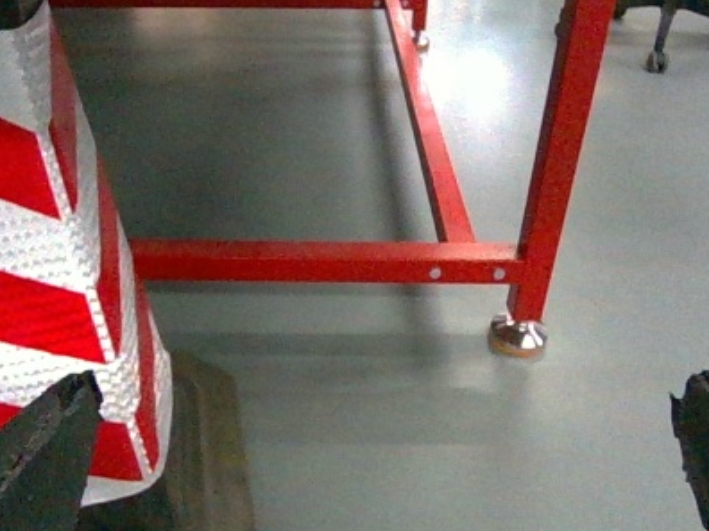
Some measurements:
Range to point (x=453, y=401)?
0.884 m.
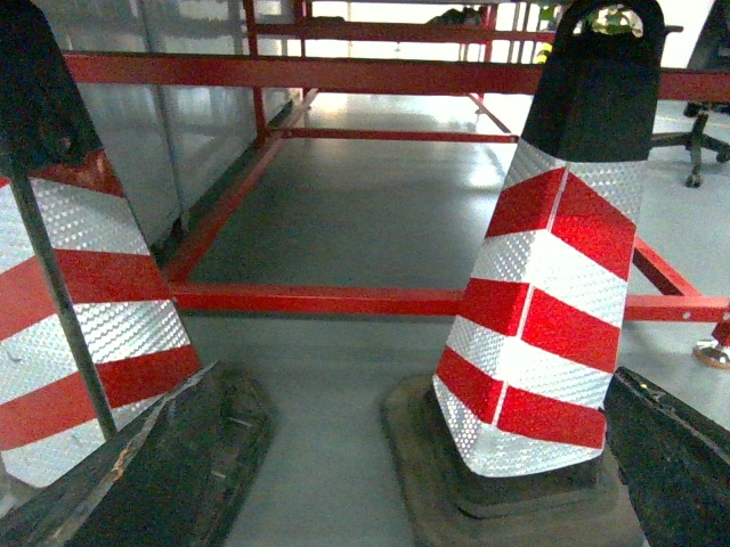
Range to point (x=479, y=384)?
0.582 m.
